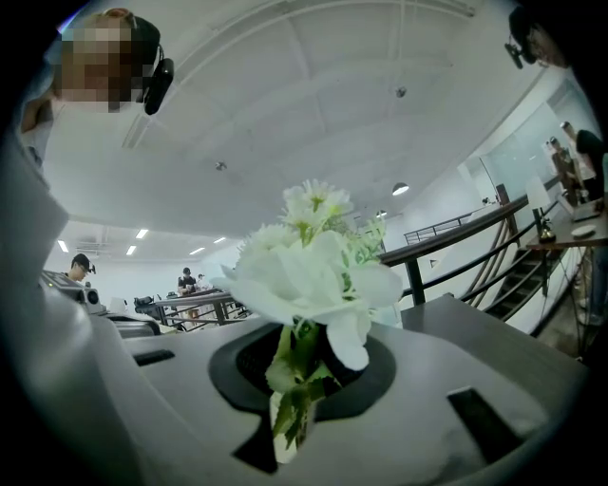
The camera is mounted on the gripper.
depth of pixel (281,141) - 2.7 meters.
measured depth of pixel (408,266) - 0.7 meters.
farther target (pixel (382,199), pixel (205,229)) - Pixel (382,199).
pixel (400,263) distance from lens - 0.7 meters.
pixel (395,186) vs pixel (285,321) nearer - Pixel (285,321).
direct distance pixel (281,141)–pixel (382,199) - 5.3 meters.
est. distance pixel (408,266) to pixel (205,229) - 3.5 meters.
